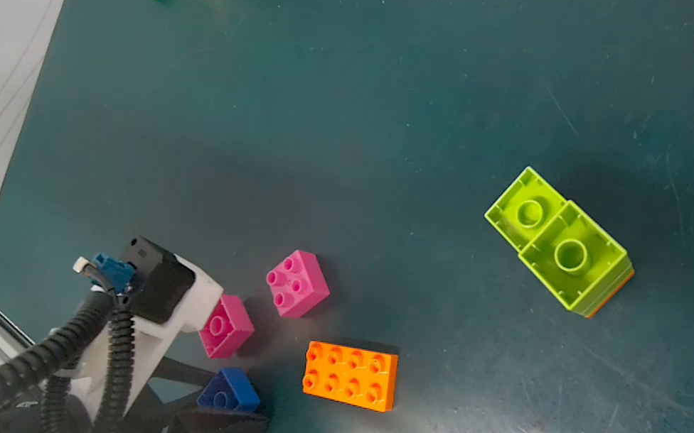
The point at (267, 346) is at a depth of 0.356 m.
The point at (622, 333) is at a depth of 0.227 m.
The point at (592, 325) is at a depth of 0.235 m.
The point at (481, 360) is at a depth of 0.264 m.
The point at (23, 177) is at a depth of 0.632 m.
